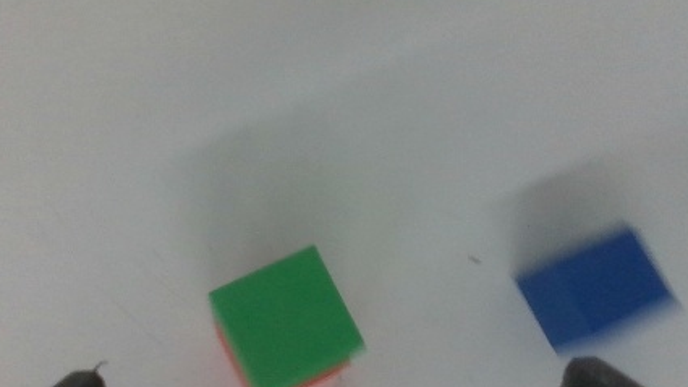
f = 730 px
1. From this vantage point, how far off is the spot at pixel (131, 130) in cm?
42.1
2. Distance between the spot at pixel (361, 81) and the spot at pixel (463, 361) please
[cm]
17.9
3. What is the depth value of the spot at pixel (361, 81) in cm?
45.8
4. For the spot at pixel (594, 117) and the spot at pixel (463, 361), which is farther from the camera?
spot at pixel (594, 117)
